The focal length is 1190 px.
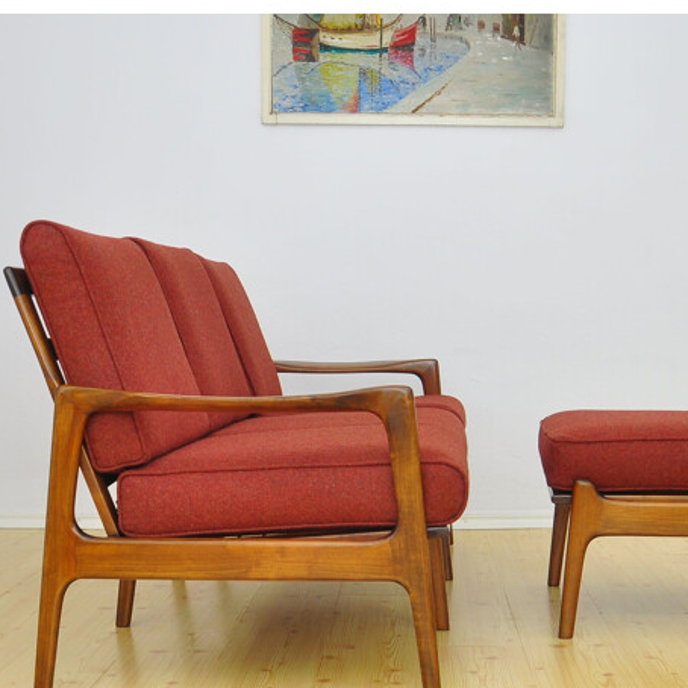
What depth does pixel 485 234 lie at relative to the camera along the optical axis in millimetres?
4110

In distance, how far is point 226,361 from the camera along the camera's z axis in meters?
2.99

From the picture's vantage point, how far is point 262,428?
2779 millimetres

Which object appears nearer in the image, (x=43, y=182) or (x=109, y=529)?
(x=109, y=529)

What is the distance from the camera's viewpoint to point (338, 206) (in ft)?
13.6

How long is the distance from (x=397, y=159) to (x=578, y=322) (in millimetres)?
830

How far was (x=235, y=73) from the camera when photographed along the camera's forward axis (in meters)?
4.14

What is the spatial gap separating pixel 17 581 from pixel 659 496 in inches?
70.0

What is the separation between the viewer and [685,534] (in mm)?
2526

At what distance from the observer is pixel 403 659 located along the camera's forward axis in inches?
95.8

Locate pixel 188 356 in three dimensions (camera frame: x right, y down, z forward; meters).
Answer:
(-0.35, 0.03, 2.77)

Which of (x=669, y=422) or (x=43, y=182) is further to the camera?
(x=43, y=182)

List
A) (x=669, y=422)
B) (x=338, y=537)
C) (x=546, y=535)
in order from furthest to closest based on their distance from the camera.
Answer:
(x=546, y=535) > (x=669, y=422) > (x=338, y=537)

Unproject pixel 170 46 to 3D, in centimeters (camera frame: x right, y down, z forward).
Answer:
(-58, -100, 415)

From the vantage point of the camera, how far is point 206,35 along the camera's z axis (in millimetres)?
4144

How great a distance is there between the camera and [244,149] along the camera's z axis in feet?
13.6

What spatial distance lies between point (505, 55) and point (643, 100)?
1.64 ft

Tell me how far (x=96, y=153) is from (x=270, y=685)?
7.86 feet

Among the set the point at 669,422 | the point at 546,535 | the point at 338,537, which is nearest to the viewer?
the point at 338,537

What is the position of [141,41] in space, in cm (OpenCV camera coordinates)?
(-68, -101, 416)

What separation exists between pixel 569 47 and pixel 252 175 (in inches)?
45.7

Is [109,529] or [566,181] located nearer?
[109,529]

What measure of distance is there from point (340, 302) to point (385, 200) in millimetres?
379
